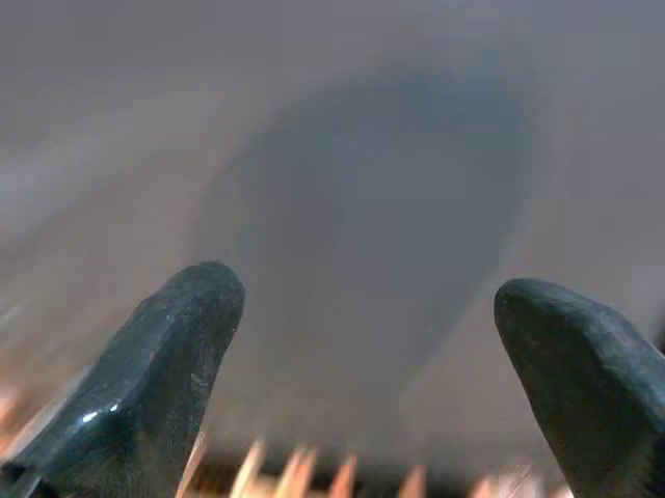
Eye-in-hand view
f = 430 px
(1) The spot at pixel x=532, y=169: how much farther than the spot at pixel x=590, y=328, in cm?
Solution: The spot at pixel x=532, y=169 is 11.4 cm farther back.
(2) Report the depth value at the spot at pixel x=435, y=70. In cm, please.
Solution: 16.7 cm, roughly.
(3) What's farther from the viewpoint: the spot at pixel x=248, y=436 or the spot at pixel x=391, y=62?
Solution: The spot at pixel x=248, y=436 is the farther one.
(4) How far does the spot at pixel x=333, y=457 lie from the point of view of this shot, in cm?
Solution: Around 30.2 cm.
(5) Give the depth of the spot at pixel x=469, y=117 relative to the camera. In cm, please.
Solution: Somewhere near 17.5 cm.
